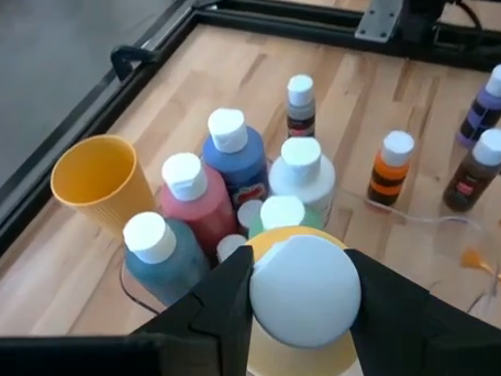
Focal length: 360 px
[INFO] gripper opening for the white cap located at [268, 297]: 1.1 inches.
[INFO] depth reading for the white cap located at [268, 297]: 3.3 inches.
